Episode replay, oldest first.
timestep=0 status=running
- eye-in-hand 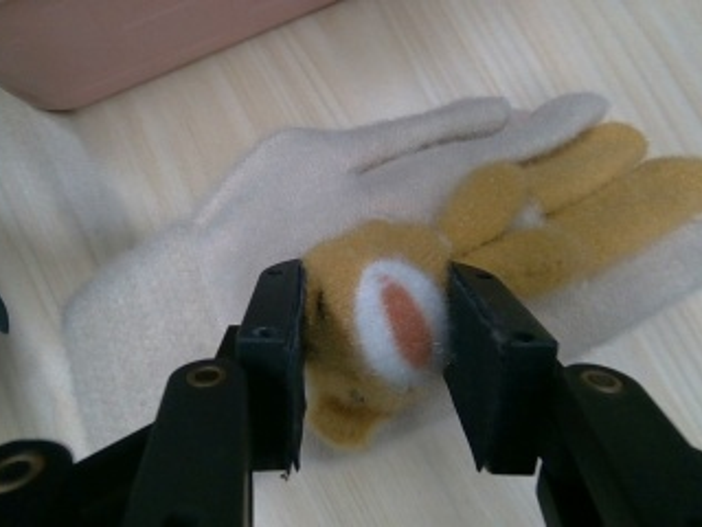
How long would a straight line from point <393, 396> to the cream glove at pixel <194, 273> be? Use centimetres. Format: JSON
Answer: {"estimate_cm": 6.0}
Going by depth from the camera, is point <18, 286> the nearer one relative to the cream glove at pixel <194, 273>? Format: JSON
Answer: {"estimate": false}
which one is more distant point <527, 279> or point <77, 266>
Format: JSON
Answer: {"estimate": "point <77, 266>"}
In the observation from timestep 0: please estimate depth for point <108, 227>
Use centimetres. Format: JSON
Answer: {"estimate_cm": 19.2}
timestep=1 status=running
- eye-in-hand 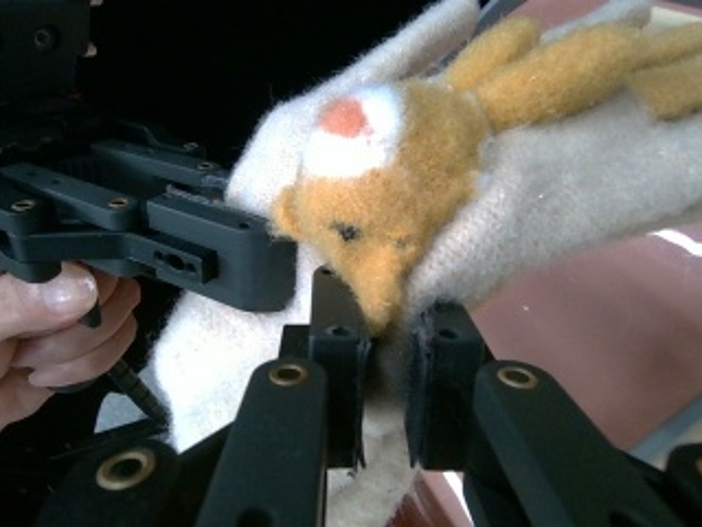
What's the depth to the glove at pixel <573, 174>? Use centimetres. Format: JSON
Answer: {"estimate_cm": 10.7}
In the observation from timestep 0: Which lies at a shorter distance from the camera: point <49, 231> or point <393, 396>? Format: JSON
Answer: {"estimate": "point <393, 396>"}
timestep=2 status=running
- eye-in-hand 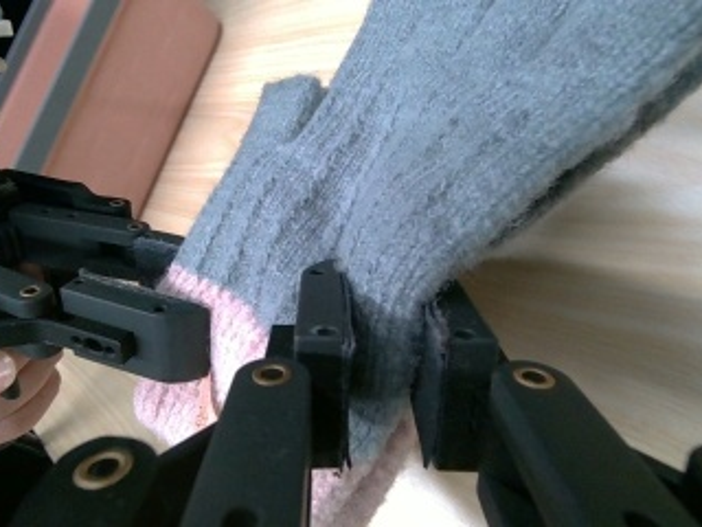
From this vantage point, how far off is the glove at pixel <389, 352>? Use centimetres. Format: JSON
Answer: {"estimate_cm": 9.0}
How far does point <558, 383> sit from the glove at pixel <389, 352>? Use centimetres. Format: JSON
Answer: {"estimate_cm": 3.1}
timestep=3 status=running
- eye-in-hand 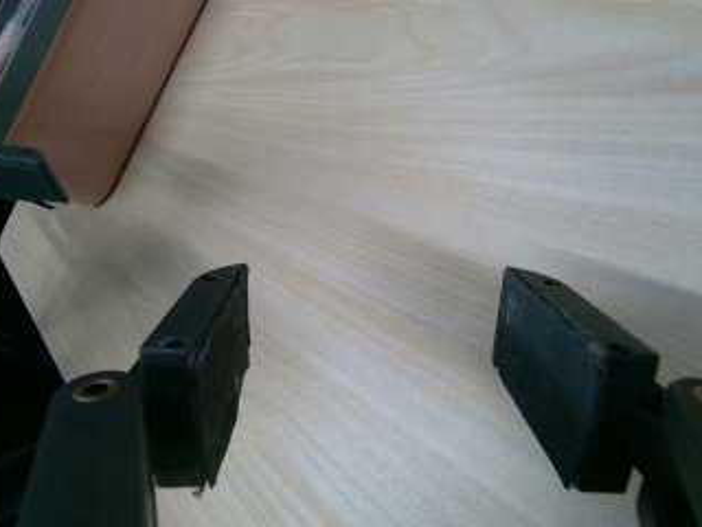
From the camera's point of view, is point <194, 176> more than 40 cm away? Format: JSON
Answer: {"estimate": false}
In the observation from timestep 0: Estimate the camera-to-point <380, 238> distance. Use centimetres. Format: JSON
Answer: {"estimate_cm": 10.1}
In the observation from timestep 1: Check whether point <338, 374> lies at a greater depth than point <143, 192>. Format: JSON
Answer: {"estimate": false}
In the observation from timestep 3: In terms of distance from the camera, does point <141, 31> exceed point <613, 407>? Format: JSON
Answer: {"estimate": true}
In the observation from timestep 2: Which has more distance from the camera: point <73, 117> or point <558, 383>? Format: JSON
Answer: {"estimate": "point <73, 117>"}
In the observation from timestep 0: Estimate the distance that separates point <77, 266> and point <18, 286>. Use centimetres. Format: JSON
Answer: {"estimate_cm": 2.5}
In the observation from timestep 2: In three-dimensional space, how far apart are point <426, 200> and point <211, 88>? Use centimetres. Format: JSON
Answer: {"estimate_cm": 31.0}
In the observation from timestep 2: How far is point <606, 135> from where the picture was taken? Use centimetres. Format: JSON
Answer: {"estimate_cm": 7.8}
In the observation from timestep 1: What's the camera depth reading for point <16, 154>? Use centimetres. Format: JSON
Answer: {"estimate_cm": 14.0}
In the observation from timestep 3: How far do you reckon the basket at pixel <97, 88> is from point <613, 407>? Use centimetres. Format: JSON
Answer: {"estimate_cm": 34.6}
